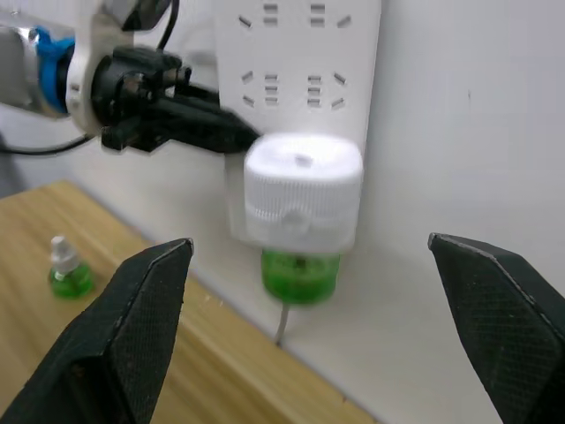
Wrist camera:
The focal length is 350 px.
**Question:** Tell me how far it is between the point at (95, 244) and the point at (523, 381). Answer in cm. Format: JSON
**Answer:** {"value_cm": 52.8}

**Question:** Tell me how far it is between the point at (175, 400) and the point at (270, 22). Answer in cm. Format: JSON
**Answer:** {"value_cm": 33.5}

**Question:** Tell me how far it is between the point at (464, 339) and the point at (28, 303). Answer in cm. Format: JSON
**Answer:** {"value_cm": 46.9}

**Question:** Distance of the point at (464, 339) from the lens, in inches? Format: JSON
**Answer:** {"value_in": 3.4}

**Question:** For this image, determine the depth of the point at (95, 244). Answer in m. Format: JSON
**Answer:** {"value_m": 0.489}

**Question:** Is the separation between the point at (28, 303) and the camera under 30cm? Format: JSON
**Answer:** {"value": false}

